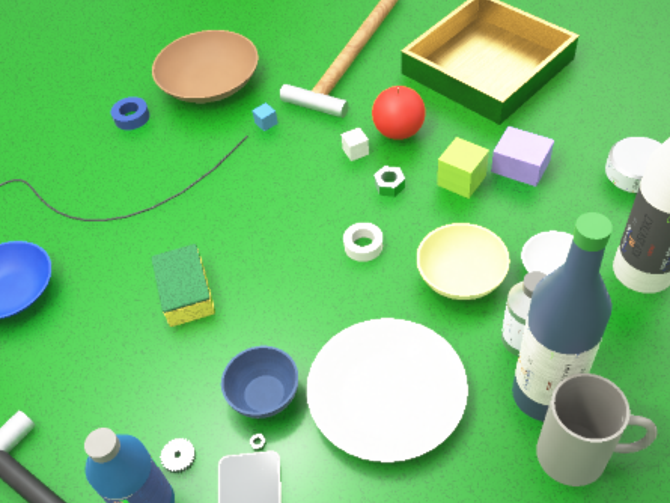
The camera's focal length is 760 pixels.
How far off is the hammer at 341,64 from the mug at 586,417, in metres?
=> 0.70m
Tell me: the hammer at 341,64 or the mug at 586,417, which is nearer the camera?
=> the mug
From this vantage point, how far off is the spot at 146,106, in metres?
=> 1.24m
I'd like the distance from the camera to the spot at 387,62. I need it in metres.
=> 1.28m
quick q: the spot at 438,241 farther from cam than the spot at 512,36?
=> nope
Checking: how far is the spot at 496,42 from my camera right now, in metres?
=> 1.29m
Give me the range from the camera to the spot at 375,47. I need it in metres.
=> 1.31m
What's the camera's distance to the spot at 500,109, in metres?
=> 1.14m
